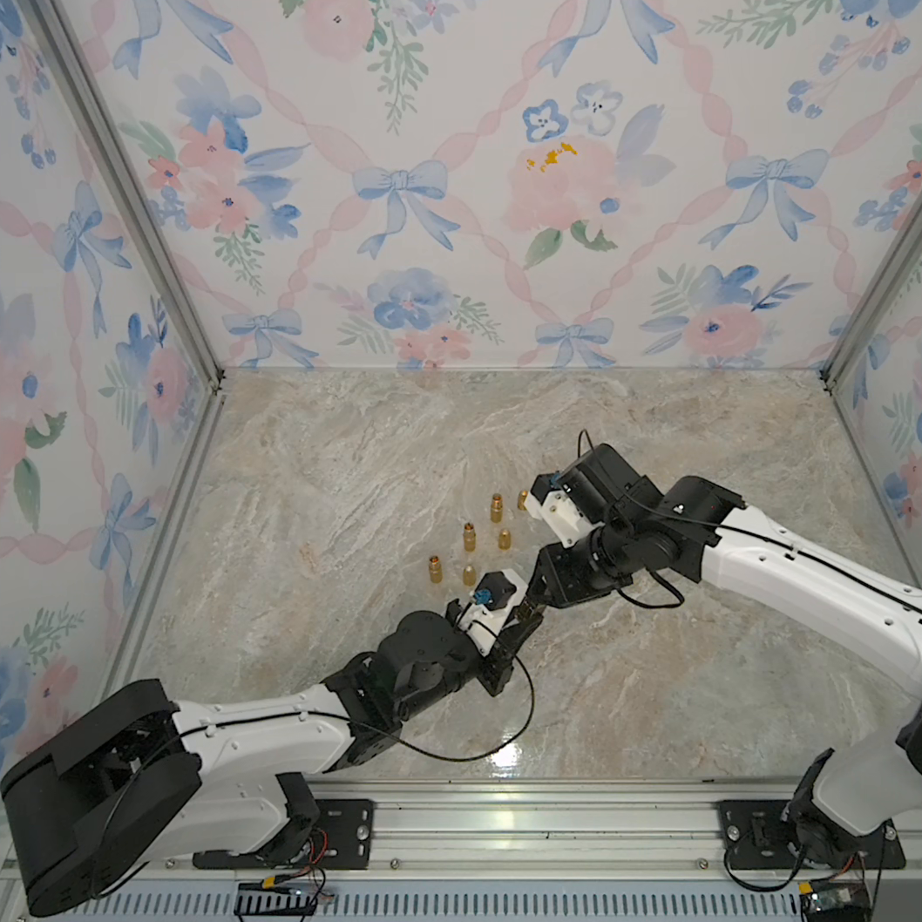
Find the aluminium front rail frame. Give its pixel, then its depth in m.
(701, 857), 0.743 m
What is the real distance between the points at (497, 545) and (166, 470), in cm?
60.7
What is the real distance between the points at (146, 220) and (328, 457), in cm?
45.9
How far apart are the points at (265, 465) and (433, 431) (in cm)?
29.0
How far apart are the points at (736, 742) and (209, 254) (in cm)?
106.4
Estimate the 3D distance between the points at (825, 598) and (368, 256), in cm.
85.5
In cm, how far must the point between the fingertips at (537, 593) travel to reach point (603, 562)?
14.7
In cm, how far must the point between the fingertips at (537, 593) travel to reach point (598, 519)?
18.4
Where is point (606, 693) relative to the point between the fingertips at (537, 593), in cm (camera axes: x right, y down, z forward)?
10.0, 15.3, 8.7
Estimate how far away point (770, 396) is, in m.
1.203
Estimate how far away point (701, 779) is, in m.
0.821
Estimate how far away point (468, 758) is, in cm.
59.0
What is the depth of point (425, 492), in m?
1.067
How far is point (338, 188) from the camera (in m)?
0.984
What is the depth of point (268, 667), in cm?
88.0
